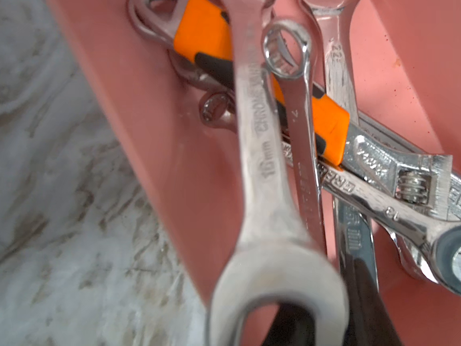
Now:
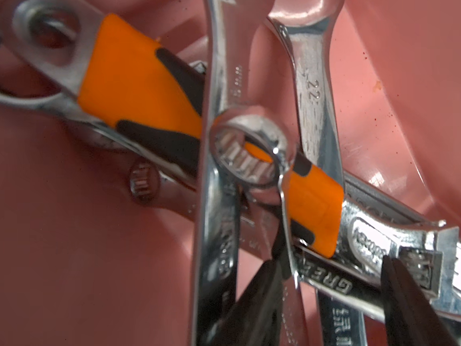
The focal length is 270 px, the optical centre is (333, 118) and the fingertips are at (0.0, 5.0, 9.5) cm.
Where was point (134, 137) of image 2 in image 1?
[204, 67]
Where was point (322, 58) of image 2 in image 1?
[343, 31]
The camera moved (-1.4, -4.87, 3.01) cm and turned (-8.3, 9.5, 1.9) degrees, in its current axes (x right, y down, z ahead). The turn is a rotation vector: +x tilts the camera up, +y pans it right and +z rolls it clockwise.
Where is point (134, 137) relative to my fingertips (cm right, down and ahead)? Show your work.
Same point in image 1: (204, 67)
Lens distortion: small
Without the rotation = (204, 67) rotated by (8.3, -9.5, -1.9) degrees = (134, 23)
Disparity in y = 23 - 137 = -114 px
Pixels from centre = 23 - 118 = -95 px
Depth = (focal length · move down - pixels from centre · move ahead) / disparity = (270 · (-4.87) - (-95) · 3.01) / (-114) = (-1314.9 - (-285.95)) / (-114) = -1028.95 / (-114) = 9.0 cm
Right of the camera = (x - centre x) · depth / focal length = (134 - 333) · 9.0 / 270 = -6.6 cm
Down from the camera = (y - centre y) · depth / focal length = (137 - 118) · 9.0 / 270 = 0.6 cm
From the fingertips = (right, down, depth) - fingertips = (-6.6, 0.6, 9.0) - (0.0, 5.0, 9.5) = (-6.6, -4.4, -0.5) cm
If I closed now, would that point be between the fingertips? no
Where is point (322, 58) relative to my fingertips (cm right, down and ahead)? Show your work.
Same point in image 1: (343, 31)
Lens distortion: small
Without the rotation = (343, 31) rotated by (8.3, -9.5, -1.9) degrees = (293, -15)
Disparity in y = -15 - 58 = -73 px
Pixels from centre = -15 - 118 = -133 px
Depth = (focal length · move down - pixels from centre · move ahead) / disparity = (270 · (-4.87) - (-133) · 3.01) / (-73) = (-1314.9 - (-400.33)) / (-73) = -914.57 / (-73) = 12.5 cm
Right of the camera ≈ -0.5 cm
Down from the camera ≈ -2.6 cm
From the fingertips = (right, down, depth) - fingertips = (-0.5, -2.6, 12.5) - (0.0, 5.0, 9.5) = (-0.5, -7.6, 3.0) cm
If I closed now, would that point be between the fingertips? no
